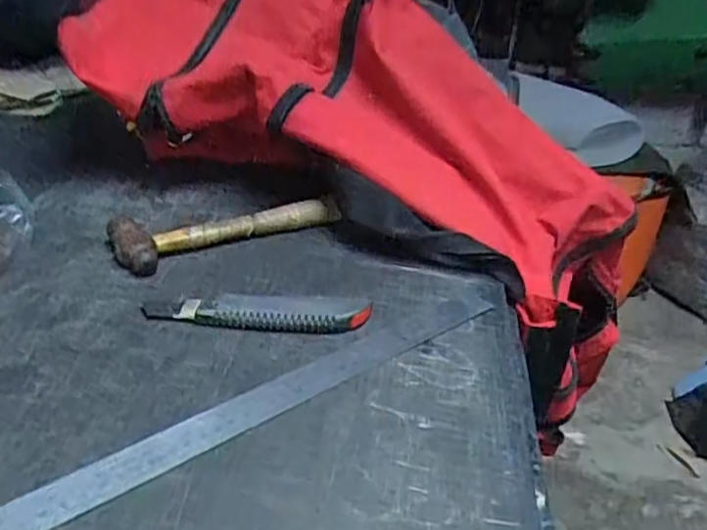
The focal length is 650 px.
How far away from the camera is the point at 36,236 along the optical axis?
1.894 ft

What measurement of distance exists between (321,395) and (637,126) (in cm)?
187.9

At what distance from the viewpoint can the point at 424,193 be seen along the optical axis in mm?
733

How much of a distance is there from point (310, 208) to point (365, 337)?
188 millimetres

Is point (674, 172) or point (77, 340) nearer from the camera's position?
point (77, 340)

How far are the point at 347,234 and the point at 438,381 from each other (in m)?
0.203

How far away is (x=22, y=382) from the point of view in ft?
1.346

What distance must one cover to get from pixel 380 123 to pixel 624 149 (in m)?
1.511

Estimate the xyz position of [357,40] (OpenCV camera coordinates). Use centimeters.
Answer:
(0.5, -25.0, 72.0)

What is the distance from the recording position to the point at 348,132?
0.685 m

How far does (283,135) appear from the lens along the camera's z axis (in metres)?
0.608

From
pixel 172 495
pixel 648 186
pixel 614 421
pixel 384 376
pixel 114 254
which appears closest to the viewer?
pixel 172 495

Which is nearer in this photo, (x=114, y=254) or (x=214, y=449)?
(x=214, y=449)

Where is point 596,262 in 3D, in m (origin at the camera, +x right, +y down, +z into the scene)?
(0.301, -0.003, 0.801)

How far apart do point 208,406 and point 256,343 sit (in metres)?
0.071

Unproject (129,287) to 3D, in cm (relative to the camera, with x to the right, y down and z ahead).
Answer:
(-17.8, 1.8, 51.5)

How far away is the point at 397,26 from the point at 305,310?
382 millimetres

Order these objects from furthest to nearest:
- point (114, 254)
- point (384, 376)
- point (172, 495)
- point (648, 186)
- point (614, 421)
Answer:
point (648, 186) > point (614, 421) > point (114, 254) > point (384, 376) > point (172, 495)

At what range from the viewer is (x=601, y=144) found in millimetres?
1918

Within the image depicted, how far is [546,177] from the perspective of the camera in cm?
79.7

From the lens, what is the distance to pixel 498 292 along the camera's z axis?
565 millimetres

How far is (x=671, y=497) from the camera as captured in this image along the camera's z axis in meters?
1.427
